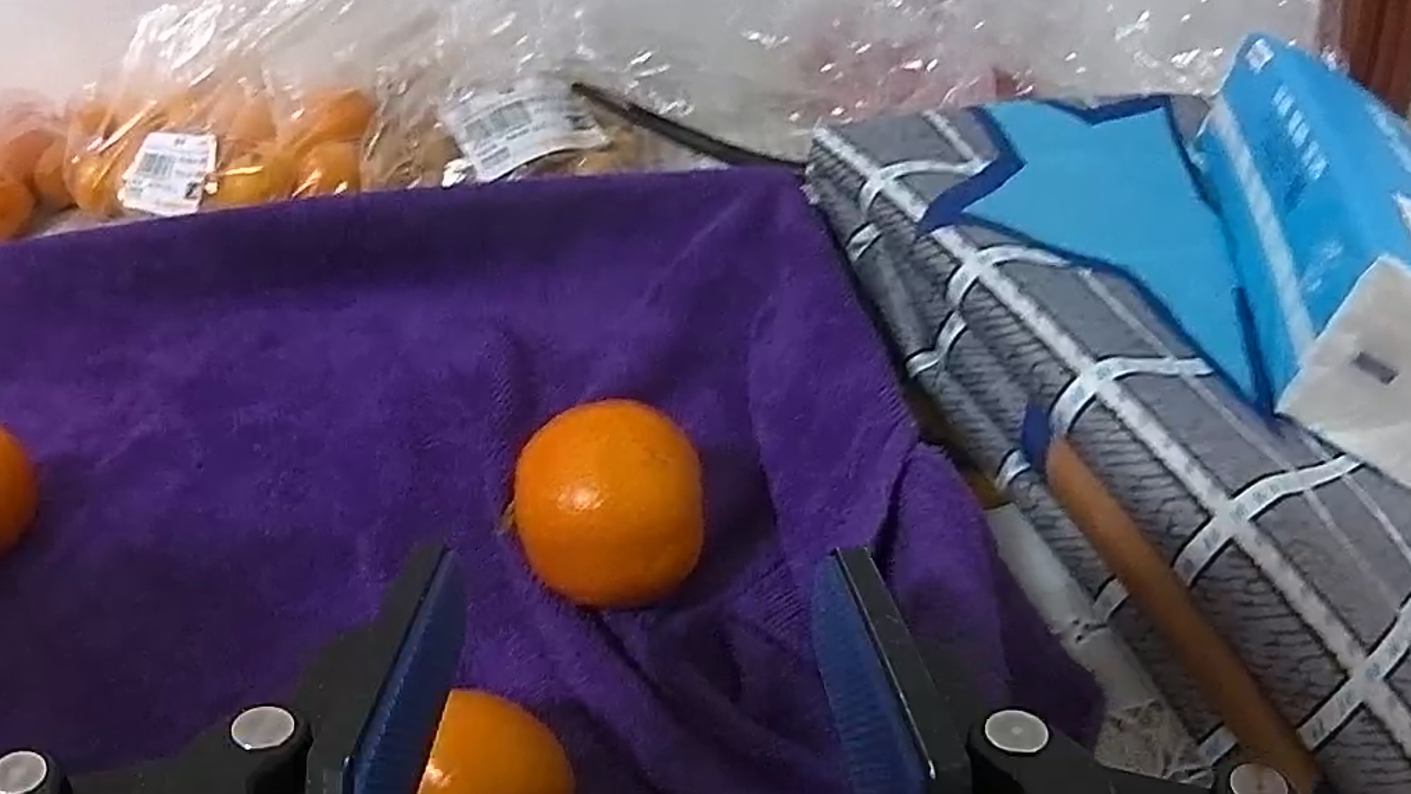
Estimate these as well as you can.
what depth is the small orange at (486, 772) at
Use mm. about 124 mm
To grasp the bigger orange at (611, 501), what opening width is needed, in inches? about 1.5 in
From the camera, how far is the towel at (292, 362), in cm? about 25.2 cm
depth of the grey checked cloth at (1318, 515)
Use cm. about 13.7 cm
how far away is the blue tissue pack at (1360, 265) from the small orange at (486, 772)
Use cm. about 21.5 cm
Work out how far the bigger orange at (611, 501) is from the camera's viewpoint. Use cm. about 15.9 cm
